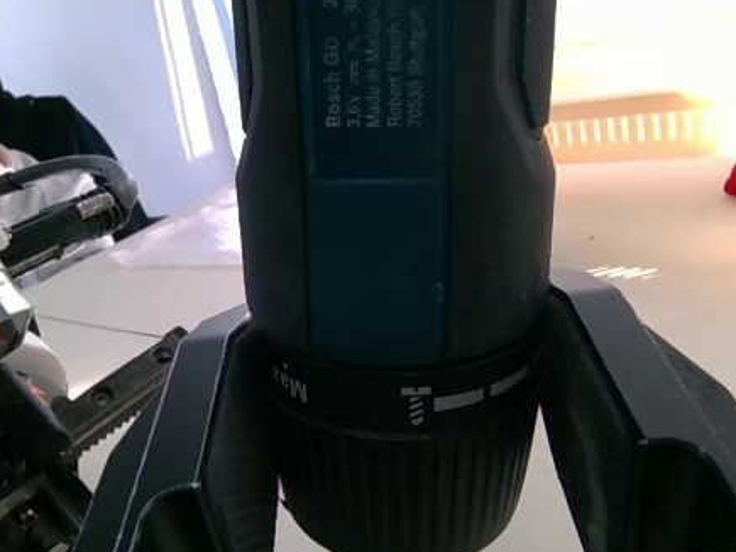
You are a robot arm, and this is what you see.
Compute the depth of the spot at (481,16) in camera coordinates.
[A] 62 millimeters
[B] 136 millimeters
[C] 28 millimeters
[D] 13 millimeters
A

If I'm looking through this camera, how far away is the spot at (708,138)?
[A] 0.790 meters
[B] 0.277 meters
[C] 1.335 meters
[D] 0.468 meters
D

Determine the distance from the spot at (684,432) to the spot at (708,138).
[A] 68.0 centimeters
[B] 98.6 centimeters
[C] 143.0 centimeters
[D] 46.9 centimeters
D

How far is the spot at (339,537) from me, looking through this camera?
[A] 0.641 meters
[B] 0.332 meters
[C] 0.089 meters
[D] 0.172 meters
C

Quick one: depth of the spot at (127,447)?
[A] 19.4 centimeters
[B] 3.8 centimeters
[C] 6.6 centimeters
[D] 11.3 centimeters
C

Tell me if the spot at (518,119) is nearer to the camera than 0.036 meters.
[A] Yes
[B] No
B

